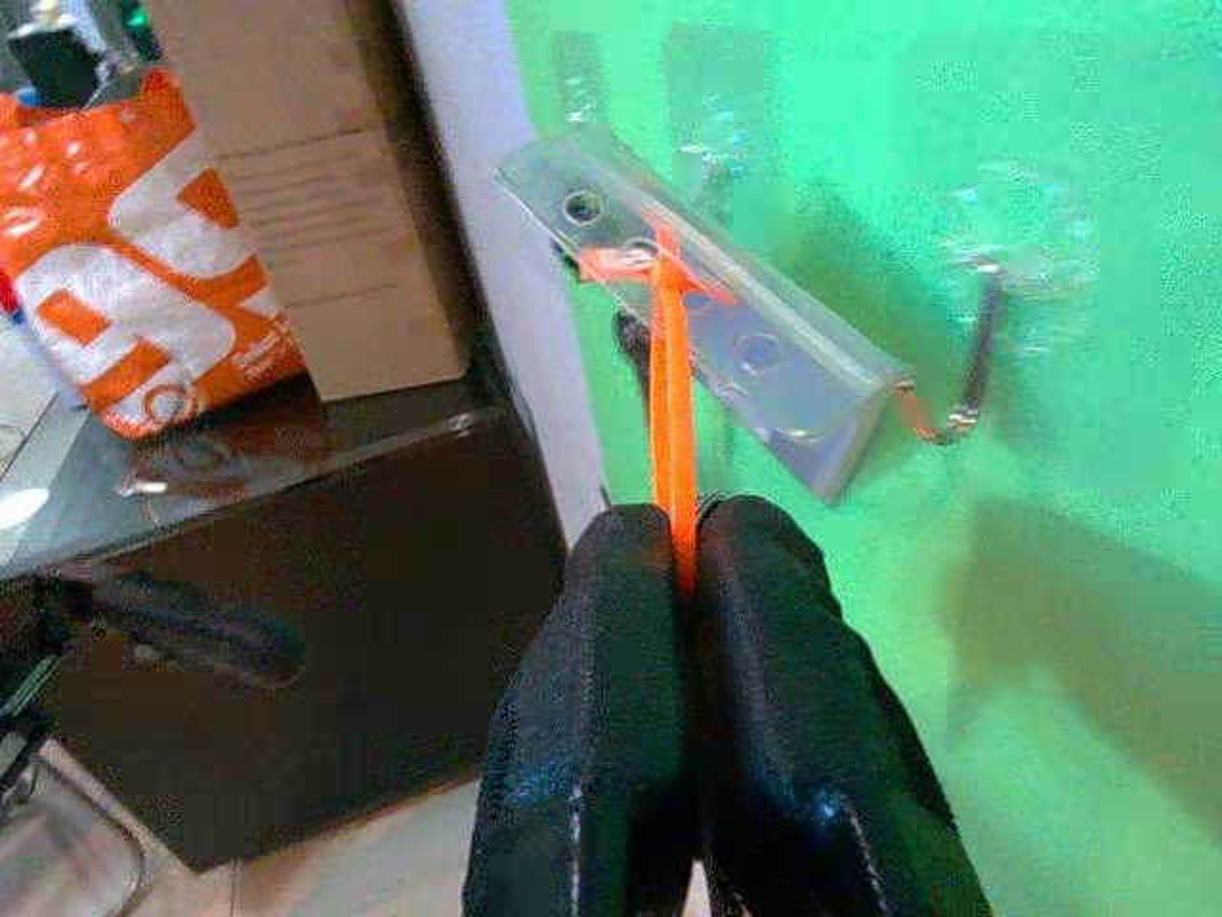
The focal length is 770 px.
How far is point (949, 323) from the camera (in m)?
0.122
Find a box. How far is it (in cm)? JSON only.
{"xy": [298, 90], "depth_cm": 70.8}
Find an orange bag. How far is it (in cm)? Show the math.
Location: (134, 268)
Endpoints: (19, 299), (230, 201)
Span in the image = √((230 - 19)² + (299 - 201)²) = 233 px
Actual span ≈ 24.1 cm
Depth = focal length · actual span / span in the image = 770 · 24.1 / 233 = 79.6 cm
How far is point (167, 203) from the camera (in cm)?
78.3
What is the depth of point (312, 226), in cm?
77.2
